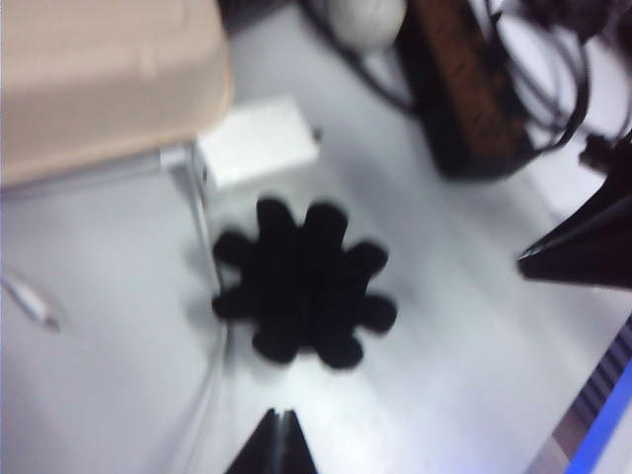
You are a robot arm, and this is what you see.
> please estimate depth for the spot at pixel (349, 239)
Roughly 289 millimeters.
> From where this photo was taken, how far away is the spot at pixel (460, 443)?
Roughly 271 millimeters.
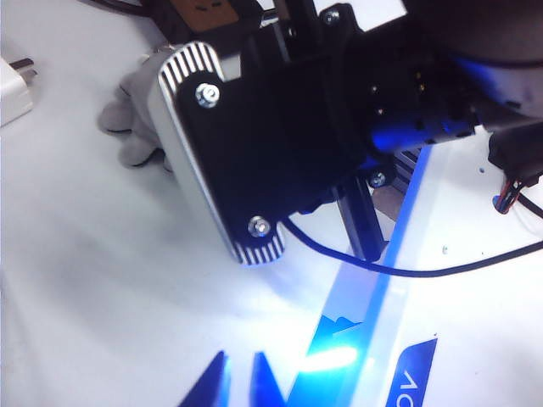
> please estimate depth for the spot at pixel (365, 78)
Roughly 148 millimeters.
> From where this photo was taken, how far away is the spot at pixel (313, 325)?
Roughly 268 millimeters.
